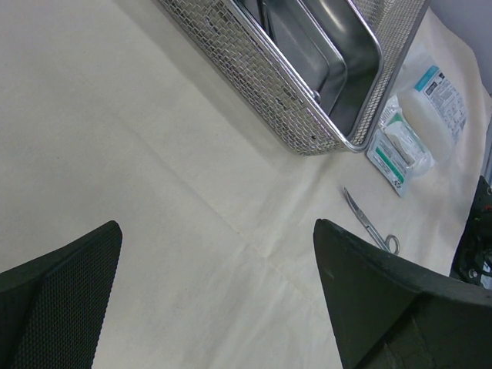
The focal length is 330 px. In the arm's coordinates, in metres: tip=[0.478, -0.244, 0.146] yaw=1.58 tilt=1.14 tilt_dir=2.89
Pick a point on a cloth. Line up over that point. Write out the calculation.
Cloth: pixel (69, 125)
Spot straight below the gripper: (137, 237)
Offset right in the image ≈ -0.055 m
Offset up in the image ≈ 0.078 m
Image right, in the arm's axes = (cos(yaw), sin(yaw)) = (cos(1.58), sin(1.58)) = (-0.009, 1.000)
Image up, in the arm's axes = (-sin(yaw), cos(yaw)) = (-1.000, -0.009)
Move = offset right · image right + offset up · image up = -0.055 · (-0.009, 1.000) + 0.078 · (-1.000, -0.009) = (-0.078, -0.056) m
Goal = tip + move = (0.478, -0.244) + (-0.078, -0.056) = (0.400, -0.300) m
Length of the move = √((-0.078)² + (-0.056)²) = 0.096 m
Already lined up (within 0.02 m)? 0.096 ≥ 0.02, so no
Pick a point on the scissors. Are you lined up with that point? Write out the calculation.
Scissors: pixel (369, 226)
Spot straight below the gripper: (137, 237)
Offset right in the image ≈ 0.292 m
Offset up in the image ≈ 0.021 m
Image right, in the arm's axes = (cos(yaw), sin(yaw)) = (cos(1.58), sin(1.58)) = (-0.009, 1.000)
Image up, in the arm's axes = (-sin(yaw), cos(yaw)) = (-1.000, -0.009)
Move = offset right · image right + offset up · image up = 0.292 · (-0.009, 1.000) + 0.021 · (-1.000, -0.009) = (-0.024, 0.292) m
Goal = tip + move = (0.478, -0.244) + (-0.024, 0.292) = (0.454, 0.048) m
Length of the move = √((-0.024)² + 0.292²) = 0.293 m
Lined up (within 0.02 m)? 0.293 ≥ 0.02, so no
